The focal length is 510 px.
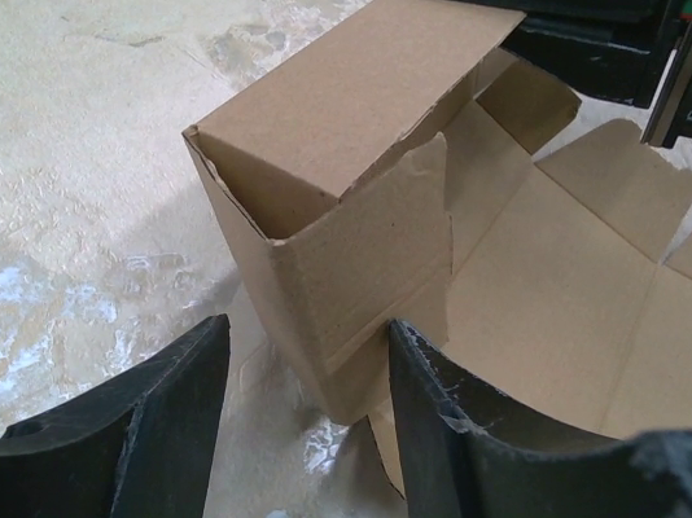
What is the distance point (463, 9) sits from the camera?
0.520 feet

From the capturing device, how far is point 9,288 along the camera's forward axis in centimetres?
18.3

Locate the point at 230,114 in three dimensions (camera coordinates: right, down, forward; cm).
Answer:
(-3.1, -3.8, 13.1)

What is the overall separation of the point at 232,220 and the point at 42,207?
0.119 metres

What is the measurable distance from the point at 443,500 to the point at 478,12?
141 millimetres

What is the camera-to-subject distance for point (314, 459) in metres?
0.186

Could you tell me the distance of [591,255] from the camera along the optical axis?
266 millimetres

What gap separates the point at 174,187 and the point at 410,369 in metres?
0.153

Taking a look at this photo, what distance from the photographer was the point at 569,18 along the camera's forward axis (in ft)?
0.503

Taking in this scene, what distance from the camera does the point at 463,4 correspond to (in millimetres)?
161

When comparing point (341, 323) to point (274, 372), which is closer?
point (341, 323)

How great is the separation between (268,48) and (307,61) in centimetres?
14.8

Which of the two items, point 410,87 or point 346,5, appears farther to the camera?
point 346,5

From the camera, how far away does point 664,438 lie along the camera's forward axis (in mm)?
34

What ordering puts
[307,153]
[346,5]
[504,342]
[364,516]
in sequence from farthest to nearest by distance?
[346,5]
[504,342]
[364,516]
[307,153]

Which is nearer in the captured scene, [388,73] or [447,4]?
[388,73]

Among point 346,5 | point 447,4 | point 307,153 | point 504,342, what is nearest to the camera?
point 307,153

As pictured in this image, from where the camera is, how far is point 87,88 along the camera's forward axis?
23.2 centimetres

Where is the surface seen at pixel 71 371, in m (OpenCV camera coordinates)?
(-0.097, 0.040, 0.177)

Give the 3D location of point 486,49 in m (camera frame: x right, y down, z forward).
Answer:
(0.040, -0.060, 0.144)

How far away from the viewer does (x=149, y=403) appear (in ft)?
0.280

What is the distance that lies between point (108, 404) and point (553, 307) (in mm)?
214

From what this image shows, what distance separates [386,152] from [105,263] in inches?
5.24
